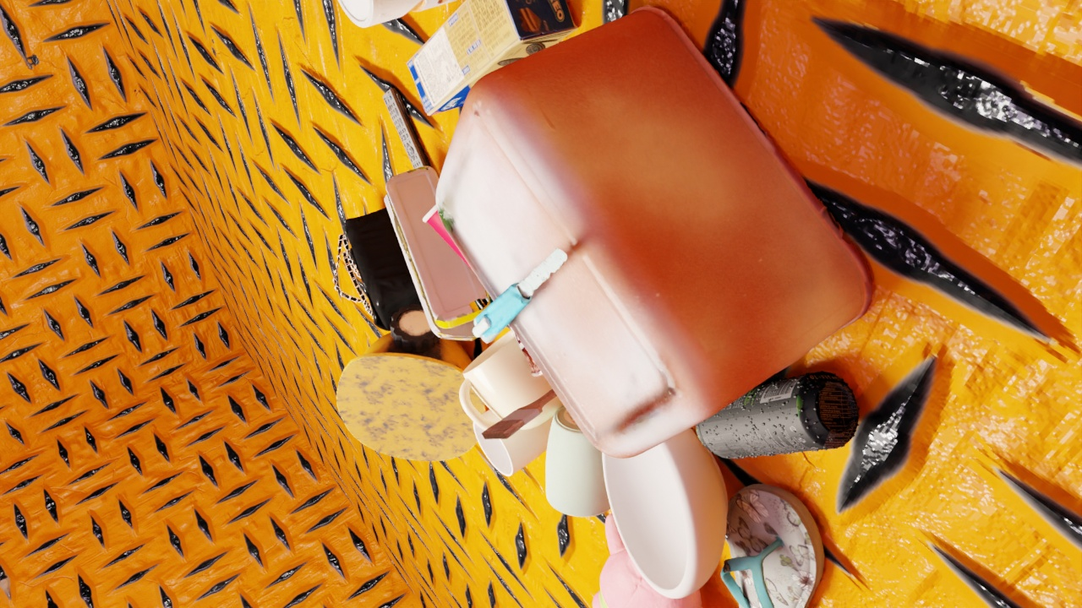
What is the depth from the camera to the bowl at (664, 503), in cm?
71.1
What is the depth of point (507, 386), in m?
0.816
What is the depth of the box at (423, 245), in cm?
83.9
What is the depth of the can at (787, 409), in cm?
57.4
